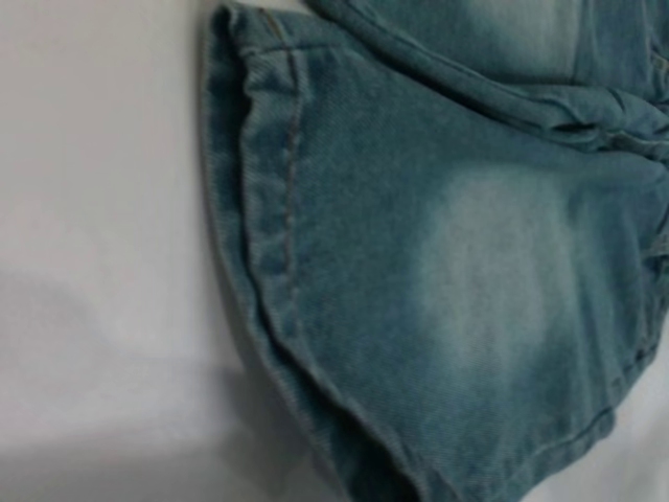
Question: How much farther from the camera is point (593, 415) than point (135, 253)? Answer in inches.
Answer: 8.5 inches

Question: If you stretched a string from point (593, 415) straight to point (307, 292), how long would it be? Answer in inches.
Answer: 9.7 inches

Question: point (585, 77) or point (441, 77) nearer to camera
Answer: Point (441, 77)

Question: Quick one: depth of point (307, 292)? Answer in inches.
Answer: 7.1 inches

Question: Checking: how far is point (310, 156) from my camera right now? Answer in inches.
Answer: 6.9 inches

Question: What distance is point (373, 238) from the camera at? Answer in inches.
Answer: 8.2 inches

Question: What's the length of the vector from point (310, 156) to point (135, 253)? Answer in inches.
Answer: 2.2 inches

